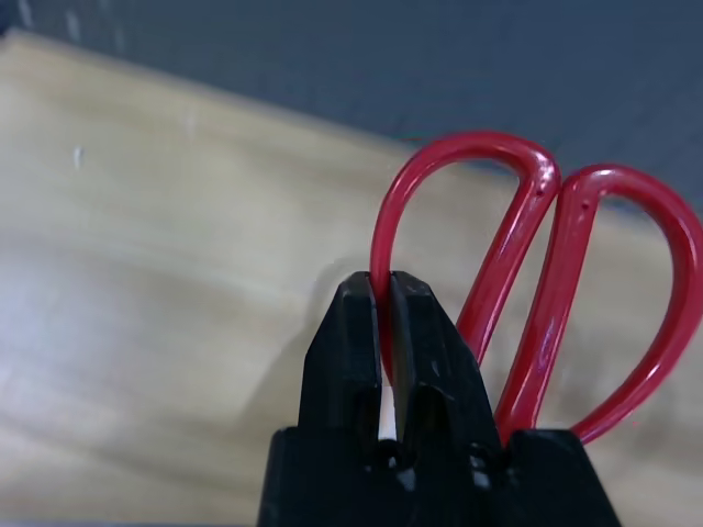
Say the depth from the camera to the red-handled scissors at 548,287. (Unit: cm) Around 10.8 cm.
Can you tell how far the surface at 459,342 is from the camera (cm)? Around 9.1 cm.
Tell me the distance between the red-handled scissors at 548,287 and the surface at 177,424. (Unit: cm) Around 13.1 cm.
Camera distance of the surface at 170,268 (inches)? Around 7.0 in.
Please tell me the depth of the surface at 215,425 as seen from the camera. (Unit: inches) Around 6.1 in.
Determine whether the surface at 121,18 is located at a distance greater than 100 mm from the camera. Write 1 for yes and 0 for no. 1
